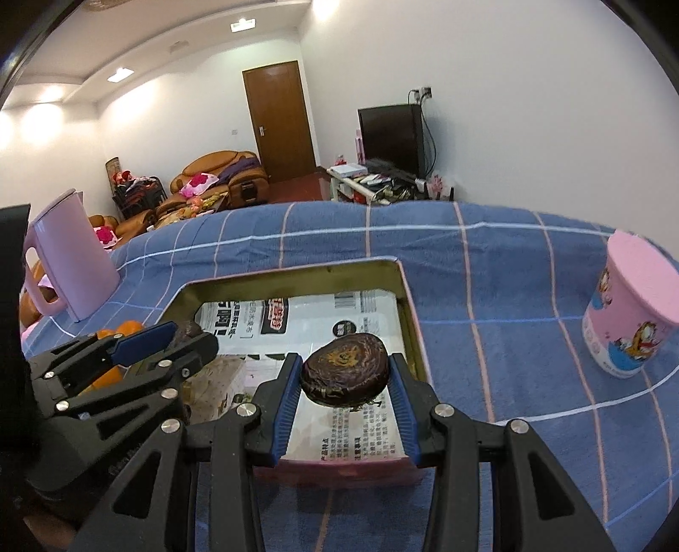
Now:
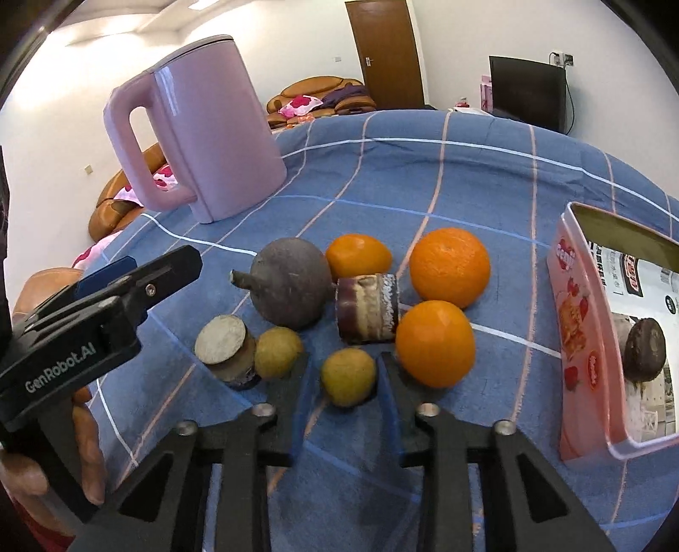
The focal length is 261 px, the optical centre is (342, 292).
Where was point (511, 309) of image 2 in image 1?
hidden
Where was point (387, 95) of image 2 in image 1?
[280, 162]
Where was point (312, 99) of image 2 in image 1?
[209, 176]
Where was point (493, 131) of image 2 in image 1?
[199, 232]
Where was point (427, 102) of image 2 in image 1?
[318, 163]
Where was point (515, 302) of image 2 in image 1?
hidden
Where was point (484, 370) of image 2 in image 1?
hidden
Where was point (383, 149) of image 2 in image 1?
[151, 262]
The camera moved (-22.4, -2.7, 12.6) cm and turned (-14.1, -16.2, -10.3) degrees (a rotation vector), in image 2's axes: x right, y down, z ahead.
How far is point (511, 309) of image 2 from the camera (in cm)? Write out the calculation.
Match in image 1: hidden, so can't triangulate
Estimated depth ≈ 13.1 cm
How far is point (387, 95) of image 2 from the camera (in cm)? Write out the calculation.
Match in image 1: (280, 162)
Lens distortion: too large to triangulate
Estimated depth ≈ 314.1 cm
